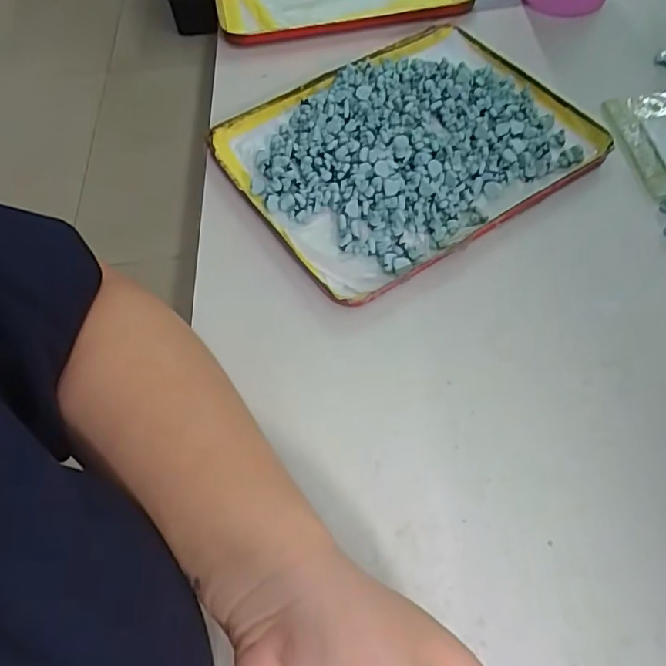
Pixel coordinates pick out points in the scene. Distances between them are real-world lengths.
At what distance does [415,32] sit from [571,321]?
1.055 feet

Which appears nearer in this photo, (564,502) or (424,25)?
(564,502)

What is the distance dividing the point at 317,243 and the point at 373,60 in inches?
8.04

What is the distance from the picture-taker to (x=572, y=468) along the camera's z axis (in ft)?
1.010

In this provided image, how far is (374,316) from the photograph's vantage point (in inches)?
13.91

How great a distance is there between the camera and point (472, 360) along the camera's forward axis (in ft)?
1.116

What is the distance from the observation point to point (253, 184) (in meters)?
0.410

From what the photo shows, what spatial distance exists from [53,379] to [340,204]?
0.717 ft

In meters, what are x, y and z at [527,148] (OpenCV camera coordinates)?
(0.143, -0.136, 0.415)

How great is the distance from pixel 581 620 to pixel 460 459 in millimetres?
91

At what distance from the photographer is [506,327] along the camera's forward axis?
0.352 meters

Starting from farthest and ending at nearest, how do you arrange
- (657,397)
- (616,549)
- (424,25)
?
1. (424,25)
2. (657,397)
3. (616,549)

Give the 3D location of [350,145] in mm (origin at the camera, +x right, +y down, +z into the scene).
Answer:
(13, -137, 413)

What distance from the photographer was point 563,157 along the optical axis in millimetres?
418

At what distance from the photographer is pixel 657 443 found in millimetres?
313

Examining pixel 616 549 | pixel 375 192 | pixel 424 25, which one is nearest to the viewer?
pixel 616 549

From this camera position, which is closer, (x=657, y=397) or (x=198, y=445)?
(x=198, y=445)

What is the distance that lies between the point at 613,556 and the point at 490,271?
0.586ft

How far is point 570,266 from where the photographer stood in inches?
14.72

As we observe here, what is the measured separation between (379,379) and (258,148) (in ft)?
0.705

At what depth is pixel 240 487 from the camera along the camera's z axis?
0.241 metres

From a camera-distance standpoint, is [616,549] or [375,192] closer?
[616,549]

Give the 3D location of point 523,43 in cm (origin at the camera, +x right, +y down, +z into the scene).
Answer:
(18.2, -27.6, 53.8)
